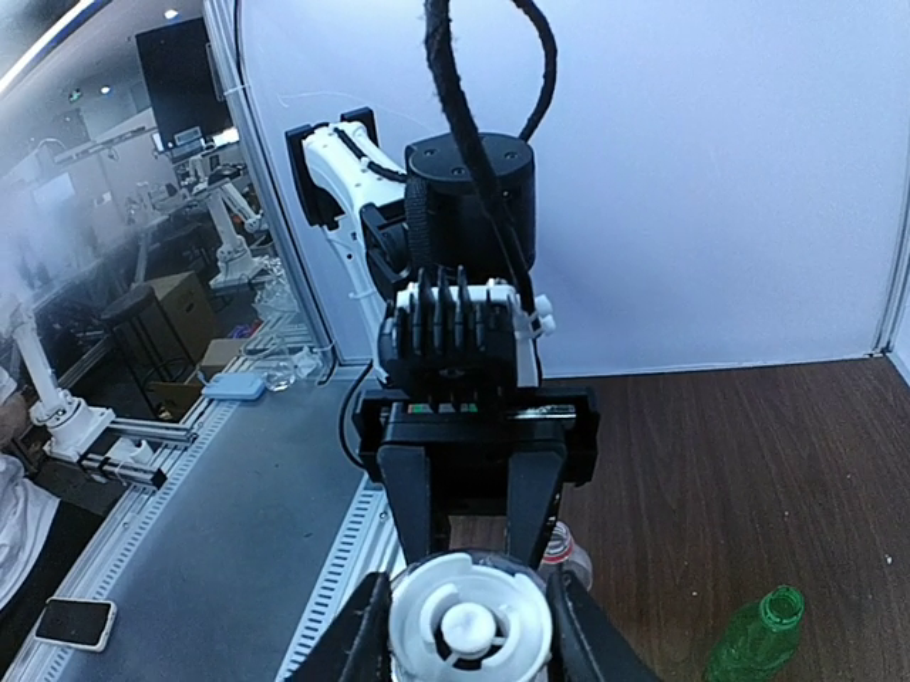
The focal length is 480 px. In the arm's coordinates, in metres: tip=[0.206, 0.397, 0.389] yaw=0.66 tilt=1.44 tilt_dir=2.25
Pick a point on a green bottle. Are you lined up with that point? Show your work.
Green bottle: pixel (759, 642)
Spot straight below the gripper: (469, 596)
Gap right in the image ≈ 0.167 m
Gap up in the image ≈ 0.052 m (measured parallel to the ground, though from here the point appears below the landing spot)
Image right, in the arm's axes = (cos(yaw), sin(yaw)) = (cos(0.66), sin(0.66)) = (0.790, 0.613)
Image up, in the arm's axes = (-sin(yaw), cos(yaw)) = (-0.613, 0.790)
Move = gap right × image right + gap up × image up = 0.167 × (0.790, 0.613) + 0.052 × (-0.613, 0.790) = (0.100, 0.143) m
New position = tip + move = (0.206, 0.397) + (0.100, 0.143) = (0.306, 0.540) m
Length of the move = √(0.100² + 0.143²) = 0.174 m
Lined up (within 0.02 m)? 0.174 ≥ 0.02, so no
